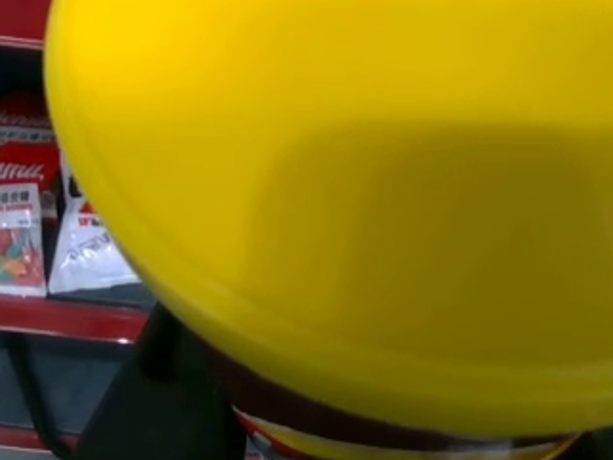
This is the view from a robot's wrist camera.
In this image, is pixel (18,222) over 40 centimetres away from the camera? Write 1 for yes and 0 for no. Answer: 1
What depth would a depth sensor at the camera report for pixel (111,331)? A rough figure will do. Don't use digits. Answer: Sixty-seven centimetres.
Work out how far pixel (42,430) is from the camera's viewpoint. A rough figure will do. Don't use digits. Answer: Ninety-seven centimetres.
